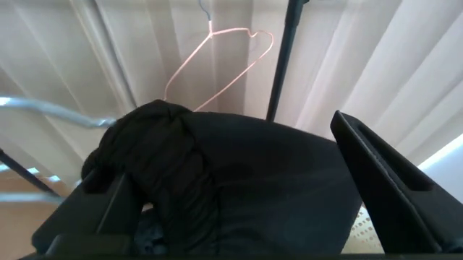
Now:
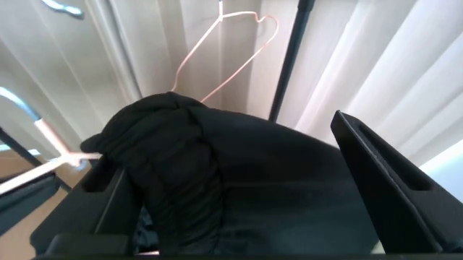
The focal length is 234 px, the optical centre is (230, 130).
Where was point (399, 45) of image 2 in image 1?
[387, 48]
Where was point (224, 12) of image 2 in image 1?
[215, 30]
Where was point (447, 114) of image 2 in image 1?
[439, 112]
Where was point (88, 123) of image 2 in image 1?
[87, 140]
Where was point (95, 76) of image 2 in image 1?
[92, 93]
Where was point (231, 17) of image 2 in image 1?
[222, 34]
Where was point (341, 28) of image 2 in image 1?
[330, 35]
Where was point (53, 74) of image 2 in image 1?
[50, 94]
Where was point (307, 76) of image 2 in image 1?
[299, 82]
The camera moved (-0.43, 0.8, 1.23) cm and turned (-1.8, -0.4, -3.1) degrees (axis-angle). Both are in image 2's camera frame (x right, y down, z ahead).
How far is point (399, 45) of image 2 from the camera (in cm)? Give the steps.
Match in image 1: (387, 48)
Lens distortion: small
Corrected for the turn = (387, 48) rotated by (1.8, 0.4, 3.1) degrees = (396, 48)
Shift in x = 396 − 399 = -3 px, too small to triangulate
Estimated depth ≈ 70.0 cm
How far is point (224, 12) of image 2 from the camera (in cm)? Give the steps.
Match in image 1: (215, 30)
Lens distortion: small
Corrected for the turn = (215, 30) rotated by (1.8, 0.4, 3.1) degrees = (222, 21)
Shift in y = 21 − 12 = 9 px, too small to triangulate
Estimated depth ≈ 65.2 cm
